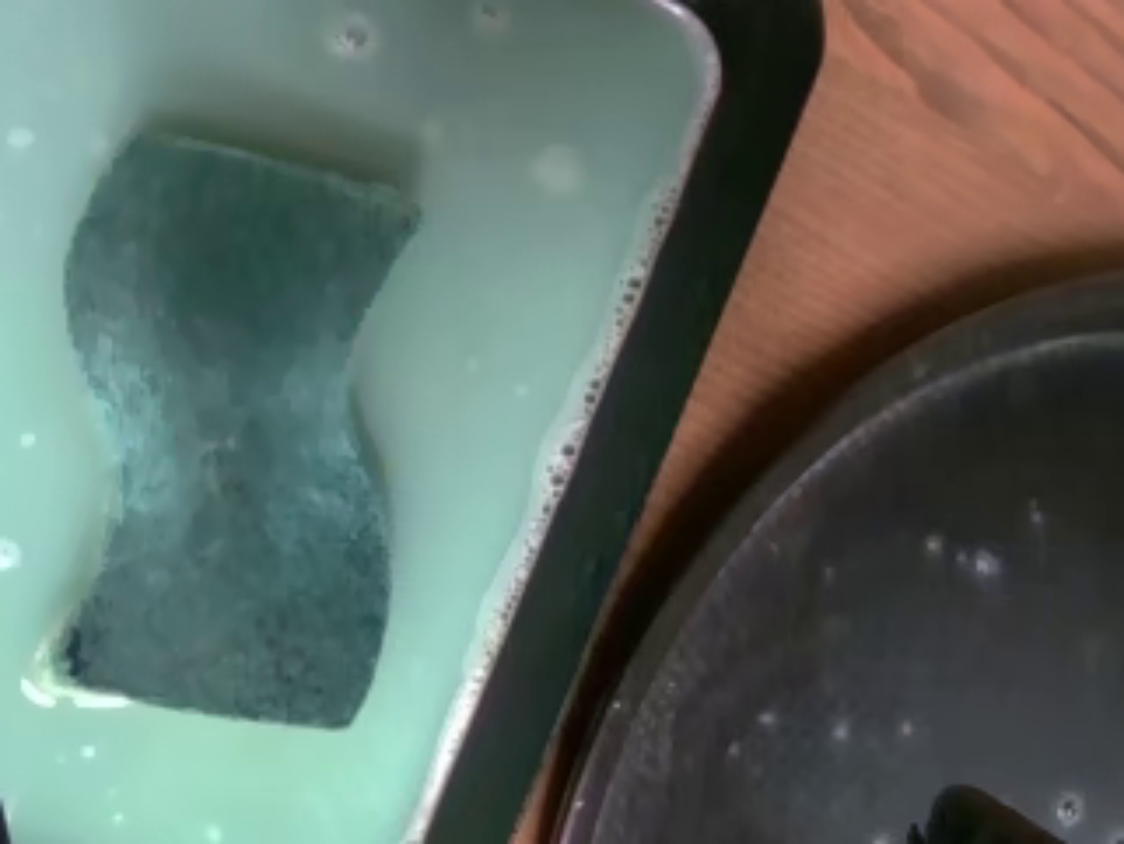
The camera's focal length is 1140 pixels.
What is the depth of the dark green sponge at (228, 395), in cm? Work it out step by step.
Real span ≈ 11.1 cm
Edge pixels: (205, 712), (246, 156)
Apparent span = sqrt((246 - 205)^2 + (712 - 156)^2) = 558 px
Distance = focal length * real span / apparent span = 1140 * 11.1 / 558 = 22.7 cm
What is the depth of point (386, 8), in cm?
25.8
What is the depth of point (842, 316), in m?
0.29
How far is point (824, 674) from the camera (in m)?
0.29
